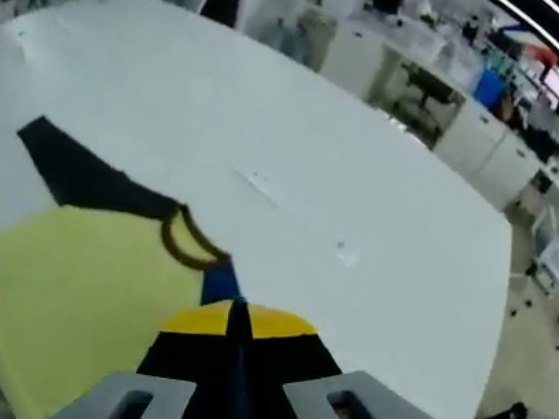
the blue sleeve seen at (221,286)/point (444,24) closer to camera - The blue sleeve seen at (221,286)
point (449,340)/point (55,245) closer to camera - Point (55,245)
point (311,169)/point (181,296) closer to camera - Point (181,296)
